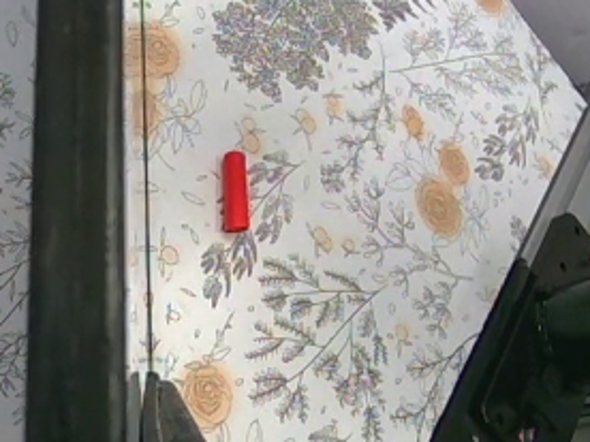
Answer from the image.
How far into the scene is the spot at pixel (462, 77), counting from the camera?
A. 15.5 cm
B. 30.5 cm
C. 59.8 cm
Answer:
C. 59.8 cm
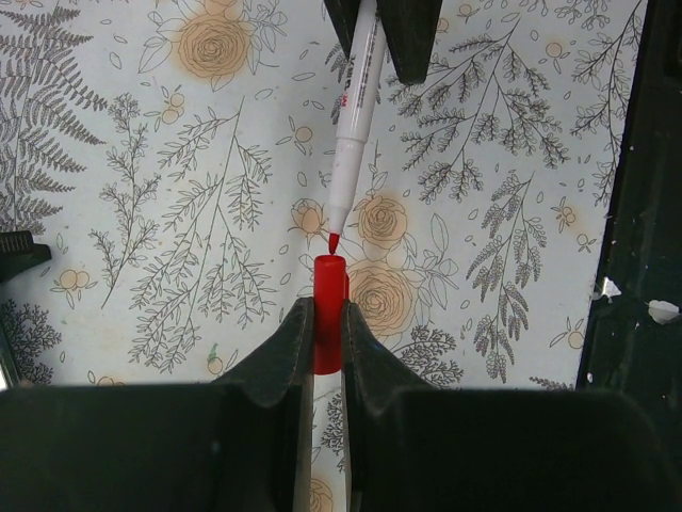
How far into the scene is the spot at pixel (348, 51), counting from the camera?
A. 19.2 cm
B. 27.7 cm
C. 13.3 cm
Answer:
C. 13.3 cm
